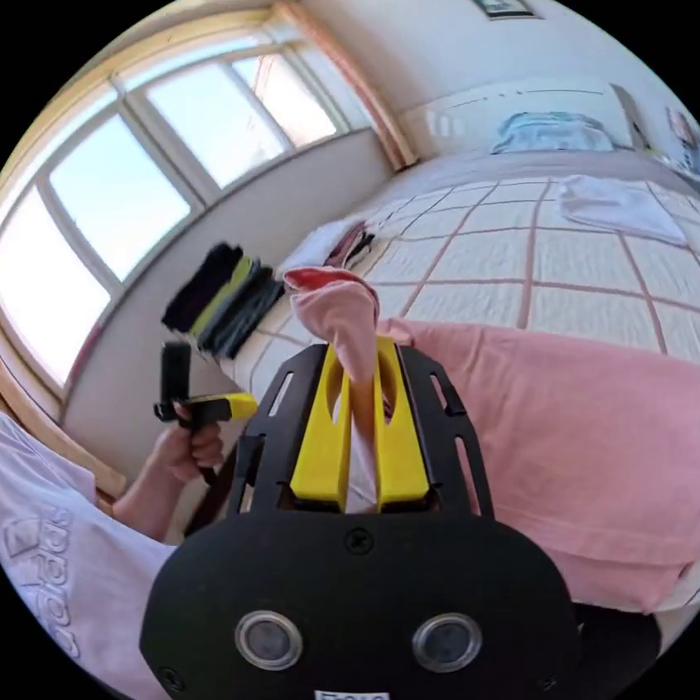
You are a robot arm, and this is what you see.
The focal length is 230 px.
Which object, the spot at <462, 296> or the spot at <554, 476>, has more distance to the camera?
The spot at <462, 296>.
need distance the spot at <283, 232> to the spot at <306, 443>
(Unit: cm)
About 125.8 centimeters.
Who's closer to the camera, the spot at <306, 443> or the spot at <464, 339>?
The spot at <306, 443>.
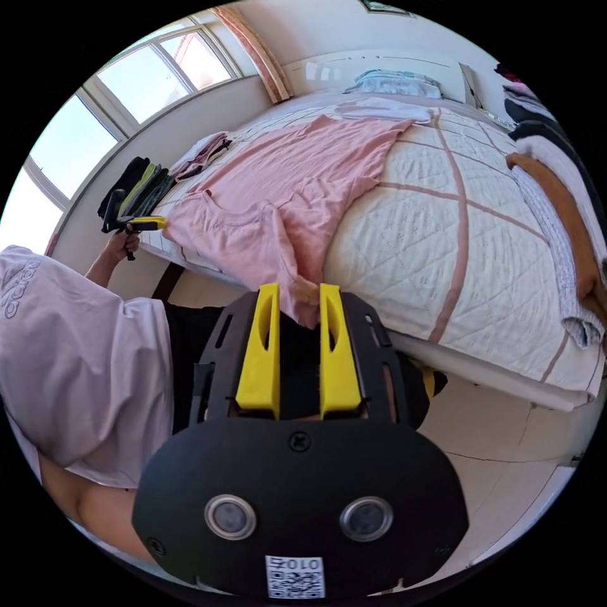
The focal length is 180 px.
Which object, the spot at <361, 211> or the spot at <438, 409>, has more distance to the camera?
The spot at <438, 409>.
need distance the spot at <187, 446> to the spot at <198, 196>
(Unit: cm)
About 48.1 centimeters.
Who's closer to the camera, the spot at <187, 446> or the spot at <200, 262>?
The spot at <187, 446>.
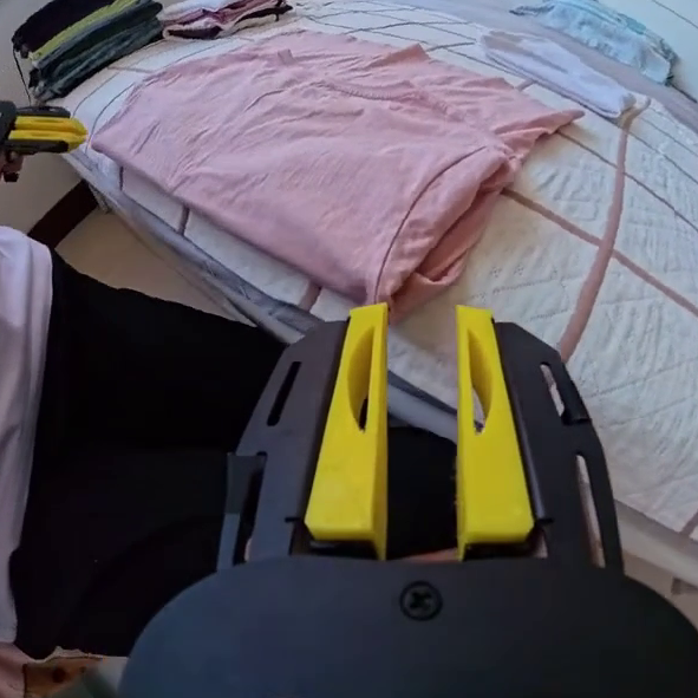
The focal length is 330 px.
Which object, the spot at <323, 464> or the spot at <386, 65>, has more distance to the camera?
The spot at <386, 65>.
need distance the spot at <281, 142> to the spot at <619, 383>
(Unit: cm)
About 31.0 centimeters.
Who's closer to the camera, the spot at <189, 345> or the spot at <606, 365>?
The spot at <606, 365>.
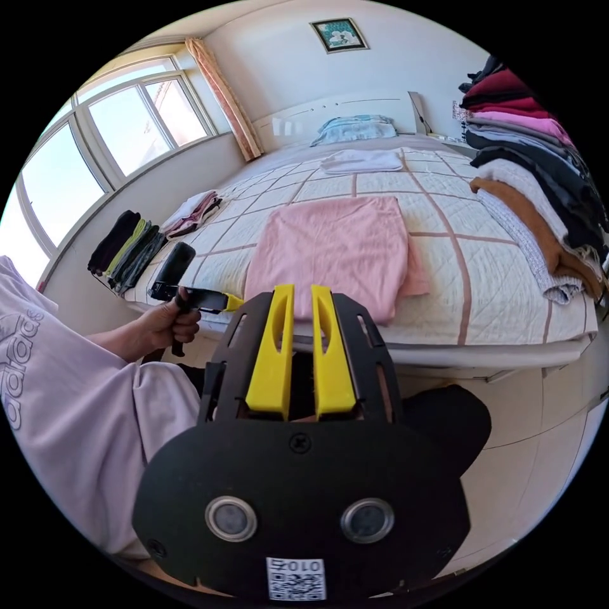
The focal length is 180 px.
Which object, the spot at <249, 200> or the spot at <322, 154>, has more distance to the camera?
The spot at <322, 154>.
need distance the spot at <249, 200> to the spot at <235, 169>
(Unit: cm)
About 134.1 centimeters.
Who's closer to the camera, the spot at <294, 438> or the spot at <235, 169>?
The spot at <294, 438>.
